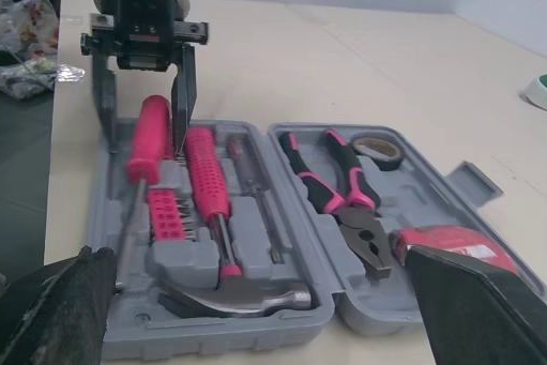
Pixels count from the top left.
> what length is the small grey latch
1.3 in.
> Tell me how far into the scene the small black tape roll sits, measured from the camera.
13.3 in.
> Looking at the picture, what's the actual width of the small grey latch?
0.8 in.
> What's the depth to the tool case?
11.8 in.
